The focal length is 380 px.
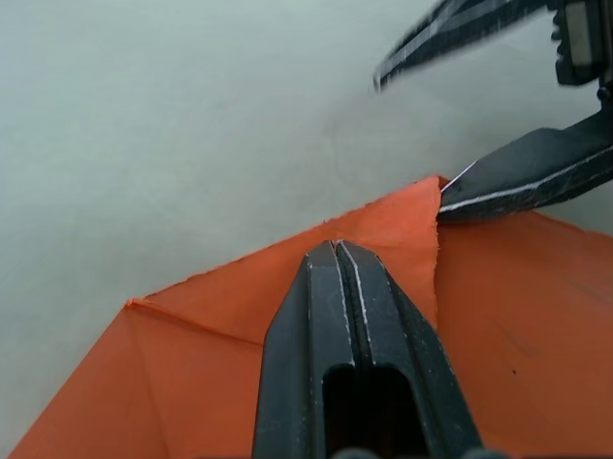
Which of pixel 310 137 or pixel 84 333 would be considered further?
pixel 310 137

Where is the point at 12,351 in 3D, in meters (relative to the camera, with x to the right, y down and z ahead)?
(-0.068, 0.028, 0.087)

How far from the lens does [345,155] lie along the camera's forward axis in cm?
14.2

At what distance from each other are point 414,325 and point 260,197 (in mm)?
75

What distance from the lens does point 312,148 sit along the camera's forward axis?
143 mm

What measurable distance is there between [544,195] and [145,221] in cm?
11.6

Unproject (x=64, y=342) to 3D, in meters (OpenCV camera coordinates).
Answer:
(-0.057, 0.027, 0.089)

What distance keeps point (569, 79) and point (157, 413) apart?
15.5 centimetres

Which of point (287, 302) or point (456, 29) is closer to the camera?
point (287, 302)

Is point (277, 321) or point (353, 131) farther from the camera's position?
point (353, 131)

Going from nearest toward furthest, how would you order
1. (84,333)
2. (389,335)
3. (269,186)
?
(389,335)
(84,333)
(269,186)

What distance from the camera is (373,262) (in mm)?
76

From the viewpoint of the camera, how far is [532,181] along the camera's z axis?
10.6cm

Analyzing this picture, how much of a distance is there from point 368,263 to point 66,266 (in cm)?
8.1

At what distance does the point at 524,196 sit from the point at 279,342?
0.276ft

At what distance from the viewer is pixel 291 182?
13.2cm

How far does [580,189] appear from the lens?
0.109 metres

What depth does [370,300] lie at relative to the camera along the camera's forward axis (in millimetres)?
66

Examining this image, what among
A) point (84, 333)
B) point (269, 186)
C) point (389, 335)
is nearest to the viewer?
point (389, 335)

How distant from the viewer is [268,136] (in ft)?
0.471

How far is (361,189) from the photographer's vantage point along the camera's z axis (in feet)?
0.435

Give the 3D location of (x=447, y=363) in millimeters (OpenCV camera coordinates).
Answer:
(23, 22, 62)
